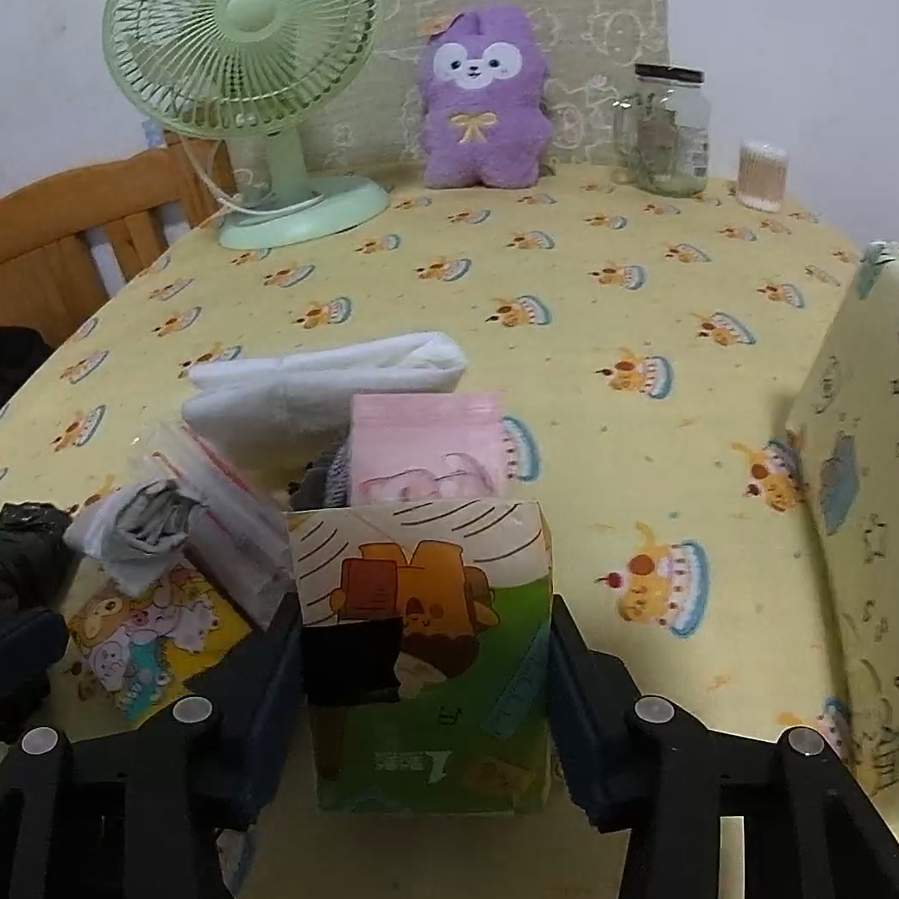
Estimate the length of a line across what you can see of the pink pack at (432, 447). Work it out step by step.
True size ≈ 4.0 cm
Edges: (350, 449), (504, 447)
Size in pixels = √((504 - 350)² + (449 - 447)²) = 154 px
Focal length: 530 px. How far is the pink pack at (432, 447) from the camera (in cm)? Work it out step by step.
Distance from the camera = focal length · true size / size in pixels = 530 · 4.0 / 154 = 13.8 cm
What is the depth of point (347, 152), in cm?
57.6
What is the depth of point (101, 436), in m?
0.254
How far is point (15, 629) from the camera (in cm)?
11.8
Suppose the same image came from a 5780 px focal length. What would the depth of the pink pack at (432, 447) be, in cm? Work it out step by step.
Distance from the camera = focal length · true size / size in pixels = 5780 · 4.0 / 154 = 150.1 cm
